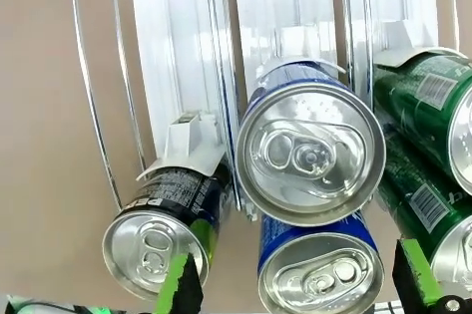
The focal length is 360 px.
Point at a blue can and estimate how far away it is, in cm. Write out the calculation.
Location: (320, 273)
Opposite edges: (259, 273), (382, 269)
Size in pixels = √((382 - 259)² + (273 - 269)²) = 123 px
Physical size ≈ 5.0 cm
Depth = focal length × physical size / size in pixels = 360 × 5.0 / 123 = 14.6 cm
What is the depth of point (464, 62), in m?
0.136
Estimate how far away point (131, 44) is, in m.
0.242
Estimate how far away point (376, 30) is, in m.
0.233
